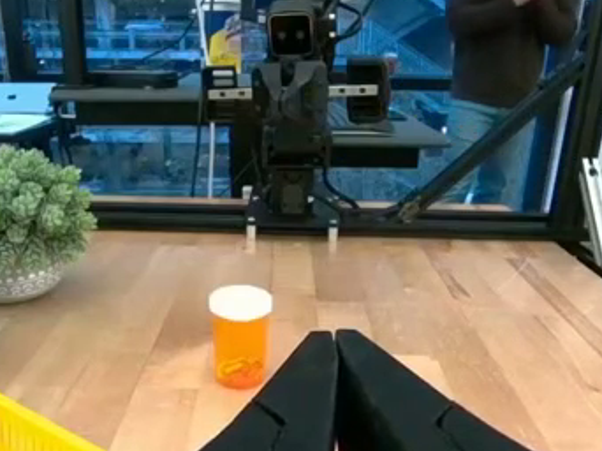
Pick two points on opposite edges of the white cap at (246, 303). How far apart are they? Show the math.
Physical span ≈ 4.4 cm
Edge pixels: (210, 303), (271, 303)
Apparent span = 271 − 210 = 61 px
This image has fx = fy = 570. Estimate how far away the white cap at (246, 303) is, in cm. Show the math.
Depth = focal length × physical span ÷ apparent span = 570 × 4.4 ÷ 61 = 41.1 cm
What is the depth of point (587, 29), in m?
0.666
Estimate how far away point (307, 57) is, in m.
0.567
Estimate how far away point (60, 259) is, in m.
0.535
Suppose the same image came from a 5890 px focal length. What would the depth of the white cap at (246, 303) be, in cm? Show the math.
Depth = focal length × physical span ÷ apparent span = 5890 × 4.4 ÷ 61 = 424.9 cm
